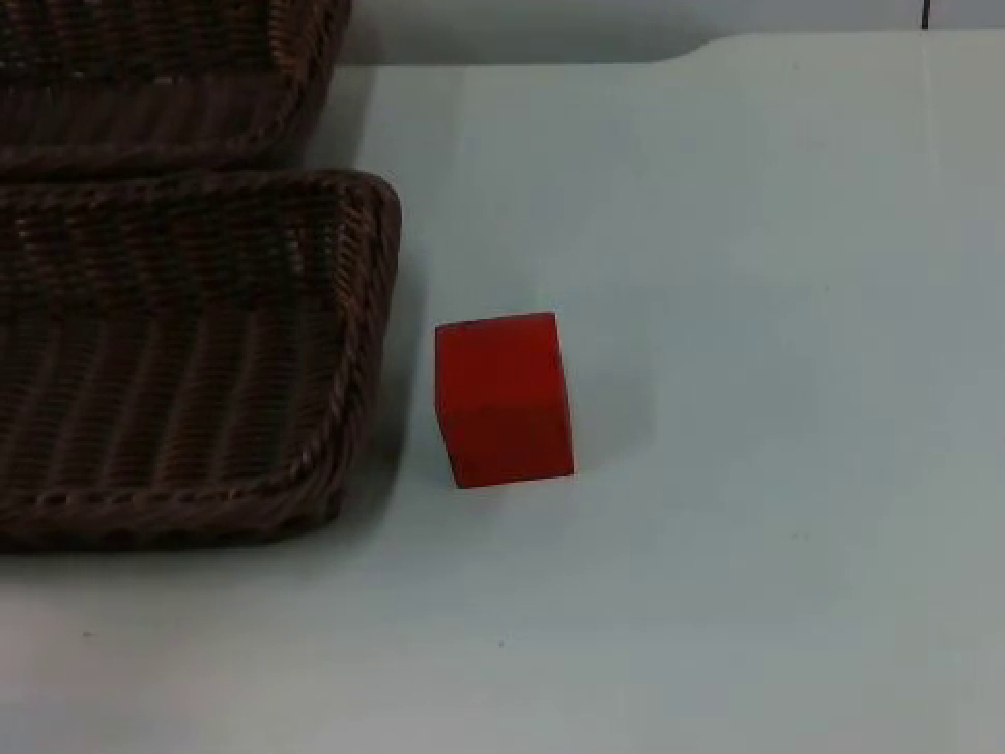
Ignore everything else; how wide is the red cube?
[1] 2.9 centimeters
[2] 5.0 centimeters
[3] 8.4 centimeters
2
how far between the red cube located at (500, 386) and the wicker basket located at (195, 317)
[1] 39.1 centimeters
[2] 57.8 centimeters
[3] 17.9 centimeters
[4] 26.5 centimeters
3
